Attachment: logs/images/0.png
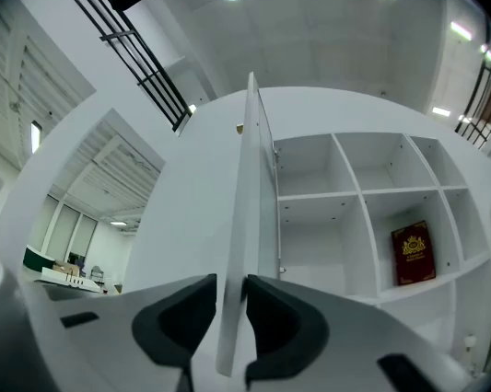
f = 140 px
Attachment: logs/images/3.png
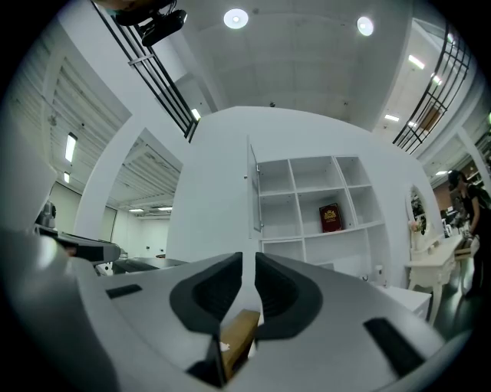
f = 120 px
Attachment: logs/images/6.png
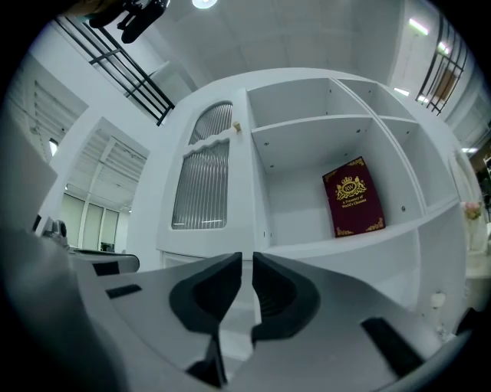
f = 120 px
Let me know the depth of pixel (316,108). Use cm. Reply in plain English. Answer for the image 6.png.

From where the picture was taken, pixel (316,108) is about 47.2 centimetres away.

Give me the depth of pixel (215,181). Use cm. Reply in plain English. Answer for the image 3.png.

Measured from the camera, pixel (215,181) is 137.5 centimetres away.

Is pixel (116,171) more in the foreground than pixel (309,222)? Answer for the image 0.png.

no

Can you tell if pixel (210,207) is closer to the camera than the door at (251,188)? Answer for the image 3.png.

no

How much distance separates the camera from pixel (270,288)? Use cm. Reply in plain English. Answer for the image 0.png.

The image puts pixel (270,288) at a depth of 7.6 centimetres.

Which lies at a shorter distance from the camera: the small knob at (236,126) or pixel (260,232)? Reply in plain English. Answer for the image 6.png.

Of pixel (260,232) and the small knob at (236,126), the one nearer the lens is pixel (260,232).

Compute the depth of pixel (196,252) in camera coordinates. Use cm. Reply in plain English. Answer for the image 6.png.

The distance between the lens and pixel (196,252) is 22.3 centimetres.

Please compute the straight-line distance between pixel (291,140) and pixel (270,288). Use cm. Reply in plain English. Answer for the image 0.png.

The vector from pixel (291,140) to pixel (270,288) has a length of 66.1 centimetres.

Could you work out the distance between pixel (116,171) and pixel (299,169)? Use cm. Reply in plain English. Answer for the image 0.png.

The estimated distance from pixel (299,169) to pixel (116,171) is 280.0 centimetres.

